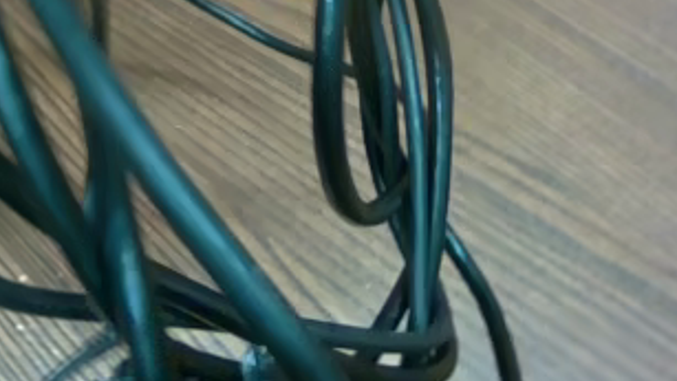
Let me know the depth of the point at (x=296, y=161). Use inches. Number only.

12.7

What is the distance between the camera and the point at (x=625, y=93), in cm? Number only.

38.5

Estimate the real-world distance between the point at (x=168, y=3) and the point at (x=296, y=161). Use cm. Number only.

11.1

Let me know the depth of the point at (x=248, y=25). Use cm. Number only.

35.3

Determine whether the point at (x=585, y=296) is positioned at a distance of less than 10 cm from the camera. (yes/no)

No.

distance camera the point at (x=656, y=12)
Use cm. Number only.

42.0

